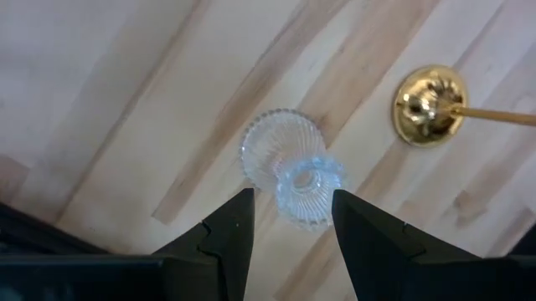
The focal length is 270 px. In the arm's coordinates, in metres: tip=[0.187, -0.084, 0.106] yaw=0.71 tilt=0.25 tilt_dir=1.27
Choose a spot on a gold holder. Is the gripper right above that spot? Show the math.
Gold holder: pixel (430, 109)
Where the gripper would land: (255, 149)
Offset right in the picture: about 0.134 m
Offset up in the picture: about 0.030 m
Picture right, in the arm's axes = (cos(yaw), sin(yaw)) = (cos(0.71), sin(0.71)) = (0.758, 0.652)
Picture up, in the arm's axes = (-sin(yaw), cos(yaw)) = (-0.652, 0.758)
Move = offset right * picture right + offset up * picture up = 0.134 * (0.758, 0.652) + 0.030 * (-0.652, 0.758) = (0.082, 0.110) m
Goal = tip + move = (0.187, -0.084) + (0.082, 0.110) = (0.269, 0.026) m
Distance to move = sqrt(0.082^2 + 0.110^2) = 0.137 m
Lined up (within 0.02 m)? 0.137 >= 0.02, so no
